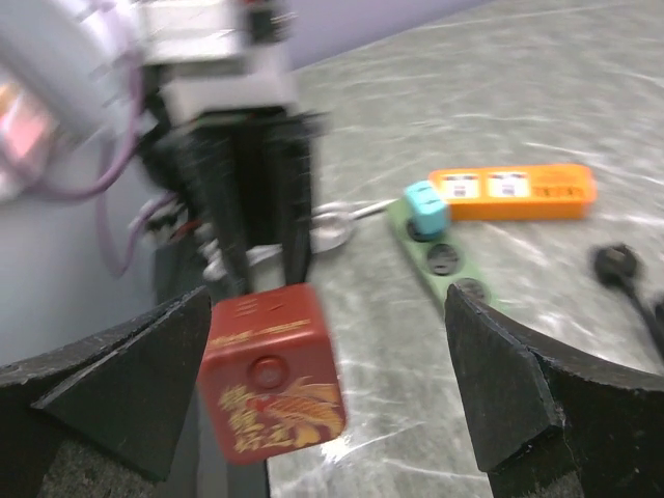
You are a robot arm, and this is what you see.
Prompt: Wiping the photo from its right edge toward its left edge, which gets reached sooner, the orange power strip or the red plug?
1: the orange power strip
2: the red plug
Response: 1: the orange power strip

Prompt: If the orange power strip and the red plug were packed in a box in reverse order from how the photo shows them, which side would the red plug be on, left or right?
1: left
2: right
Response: 2: right

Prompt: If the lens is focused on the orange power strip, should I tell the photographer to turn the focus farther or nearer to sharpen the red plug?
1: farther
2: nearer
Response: 2: nearer

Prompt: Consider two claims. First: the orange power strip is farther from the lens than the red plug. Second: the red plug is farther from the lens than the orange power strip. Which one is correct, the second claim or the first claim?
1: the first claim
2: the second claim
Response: 1: the first claim

